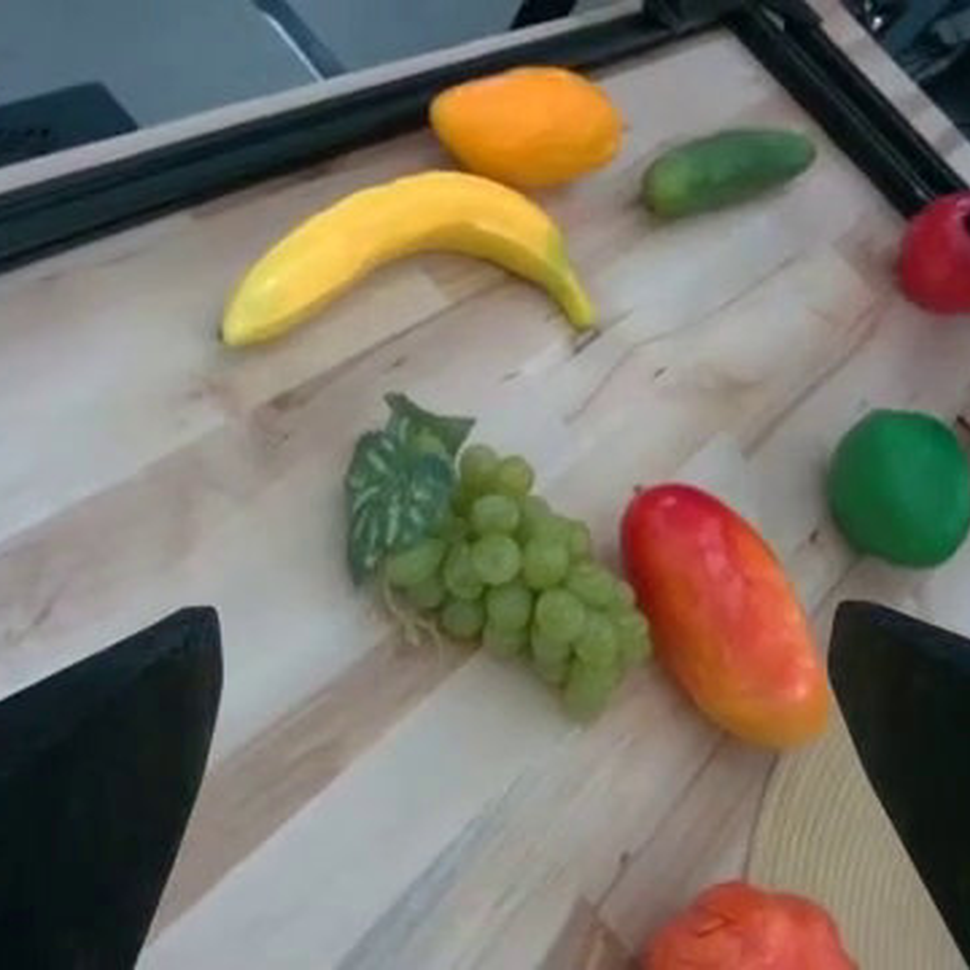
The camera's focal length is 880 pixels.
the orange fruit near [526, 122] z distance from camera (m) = 0.443
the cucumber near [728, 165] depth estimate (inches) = 20.6
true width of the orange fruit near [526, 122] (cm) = 5.7
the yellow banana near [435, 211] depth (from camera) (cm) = 40.2
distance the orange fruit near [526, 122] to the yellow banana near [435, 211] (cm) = 8.5
